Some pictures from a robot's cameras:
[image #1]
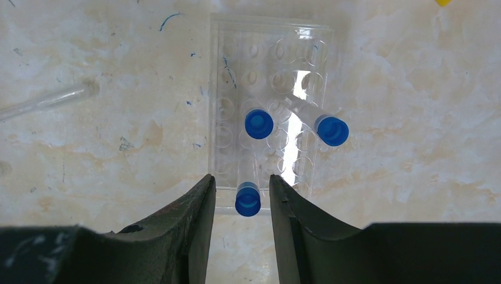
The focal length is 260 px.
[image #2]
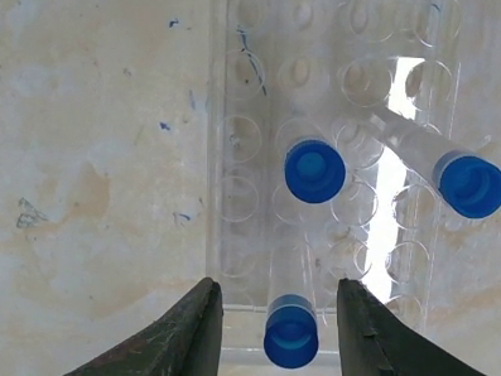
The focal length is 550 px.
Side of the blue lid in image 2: right.
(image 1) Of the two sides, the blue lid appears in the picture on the right.
